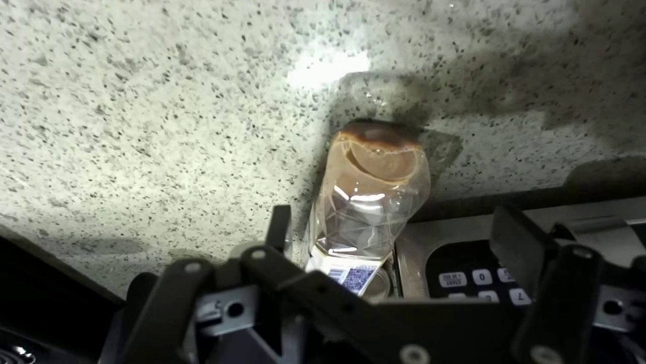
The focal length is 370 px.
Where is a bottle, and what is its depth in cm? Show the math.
Position in the image: (375, 186)
Edges: (321, 184), (405, 223)
Size in pixels = sqrt((405 - 321)**2 + (223 - 184)**2) = 93 px
True size ~ 5.7 cm
Depth = focal length * true size / size in pixels = 370 * 5.7 / 93 = 22.7 cm
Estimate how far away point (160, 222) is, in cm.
32.5
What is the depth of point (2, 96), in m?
0.224
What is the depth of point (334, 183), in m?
0.218
